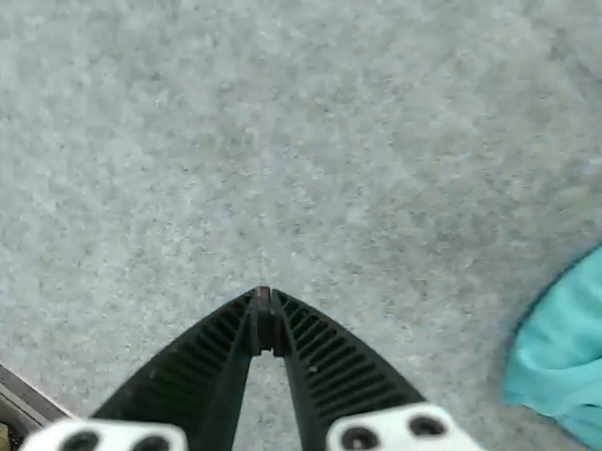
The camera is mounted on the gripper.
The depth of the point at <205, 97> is 0.19 m.
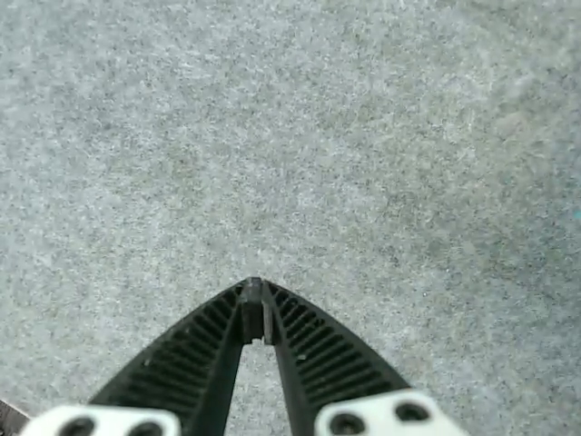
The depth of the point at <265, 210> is 0.21 m.
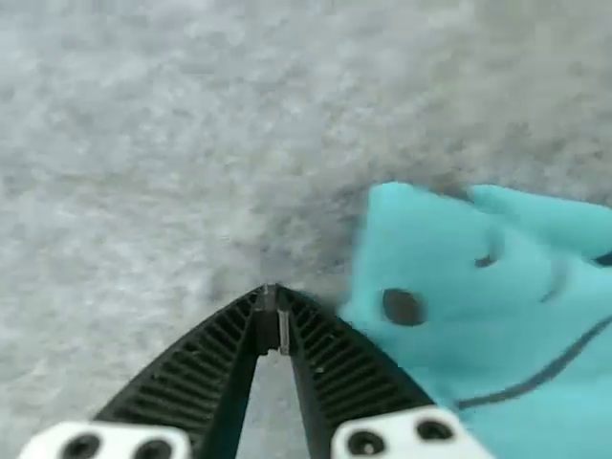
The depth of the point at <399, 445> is 0.07 m.
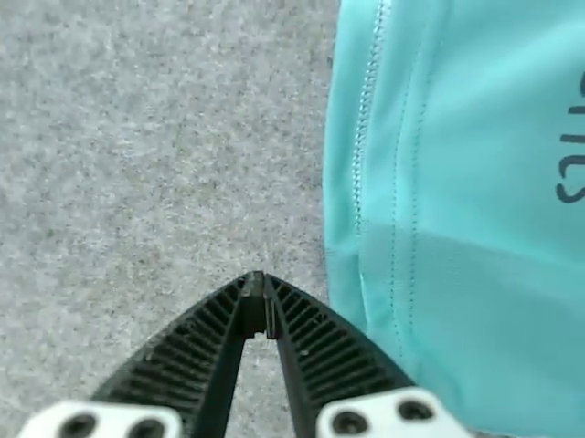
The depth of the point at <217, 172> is 0.16 m.
